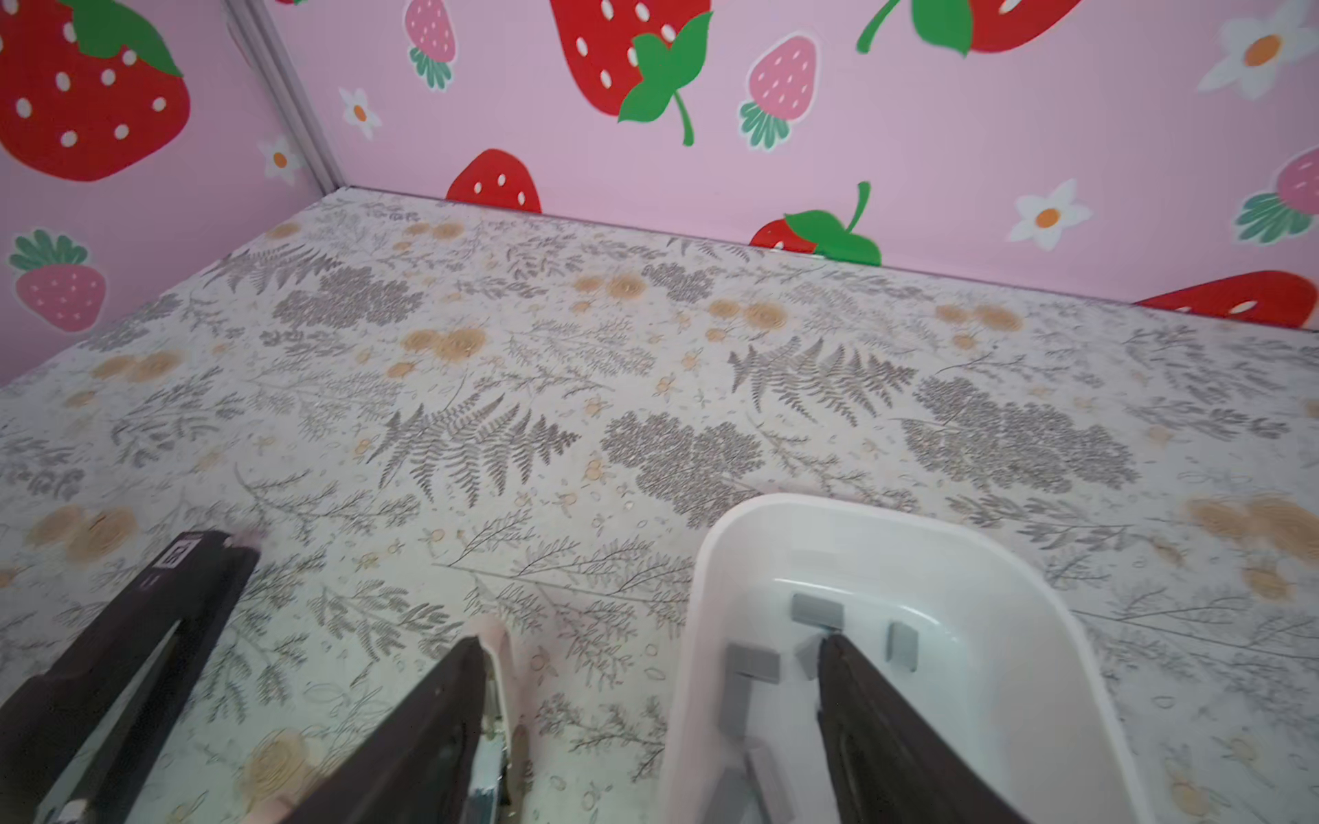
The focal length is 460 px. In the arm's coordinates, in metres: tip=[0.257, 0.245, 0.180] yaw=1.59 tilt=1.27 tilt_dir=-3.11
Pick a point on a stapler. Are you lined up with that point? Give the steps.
Stapler: at (503, 663)
Where the gripper would land if lowered vertically: (656, 769)
Offset right in the image ≈ -0.065 m
Offset up in the image ≈ 0.037 m
Image right, in the arm's axes = (cos(yaw), sin(yaw)) = (cos(1.59), sin(1.59)) = (-0.019, 1.000)
Image up, in the arm's axes = (-sin(yaw), cos(yaw)) = (-1.000, -0.019)
Move = offset right × image right + offset up × image up = -0.065 × (-0.019, 1.000) + 0.037 × (-1.000, -0.019) = (-0.036, -0.066) m
Goal = tip + move = (0.257, 0.245) + (-0.036, -0.066) = (0.221, 0.179) m
Distance to move = √((-0.036)² + (-0.066)²) = 0.075 m
Lined up (within 0.02 m)? 0.075 ≥ 0.02, so no
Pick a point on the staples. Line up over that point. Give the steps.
Staples: at (818, 612)
Where the gripper would land if lowered vertically: (656, 769)
Offset right in the image ≈ 0.090 m
Offset up in the image ≈ 0.075 m
Image right, in the arm's axes = (cos(yaw), sin(yaw)) = (cos(1.59), sin(1.59)) = (-0.019, 1.000)
Image up, in the arm's axes = (-sin(yaw), cos(yaw)) = (-1.000, -0.019)
Move = offset right × image right + offset up × image up = 0.090 × (-0.019, 1.000) + 0.075 × (-1.000, -0.019) = (-0.077, 0.089) m
Goal = tip + move = (0.257, 0.245) + (-0.077, 0.089) = (0.180, 0.334) m
Distance to move = √((-0.077)² + 0.089²) = 0.118 m
Lined up already (within 0.02 m)? 0.118 ≥ 0.02, so no
